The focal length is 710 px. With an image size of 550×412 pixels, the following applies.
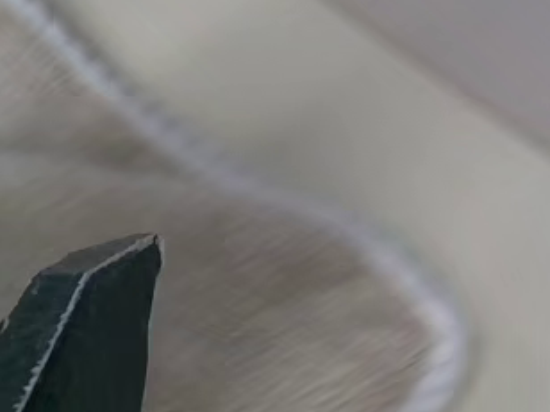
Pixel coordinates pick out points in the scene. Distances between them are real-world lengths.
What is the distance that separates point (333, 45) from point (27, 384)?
8.35 inches

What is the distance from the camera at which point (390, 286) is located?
0.20 meters

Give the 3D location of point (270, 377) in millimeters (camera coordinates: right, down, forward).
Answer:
(-1, 45, 187)

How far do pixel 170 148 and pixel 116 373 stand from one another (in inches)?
5.58

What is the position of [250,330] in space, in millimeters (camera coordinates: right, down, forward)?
(-6, 33, 191)

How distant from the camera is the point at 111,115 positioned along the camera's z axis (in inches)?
8.82

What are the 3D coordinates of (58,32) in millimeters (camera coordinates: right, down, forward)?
(-72, -58, 239)

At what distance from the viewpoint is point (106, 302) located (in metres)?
0.08

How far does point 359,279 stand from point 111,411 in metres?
0.13

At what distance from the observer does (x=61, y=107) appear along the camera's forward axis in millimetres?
223

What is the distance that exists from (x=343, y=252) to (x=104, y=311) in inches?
5.19

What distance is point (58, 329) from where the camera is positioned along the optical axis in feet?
0.23

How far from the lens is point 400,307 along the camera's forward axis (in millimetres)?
201

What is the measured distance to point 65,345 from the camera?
6.9 centimetres

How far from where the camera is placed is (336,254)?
0.20 meters

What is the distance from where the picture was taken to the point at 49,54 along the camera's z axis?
0.768 feet
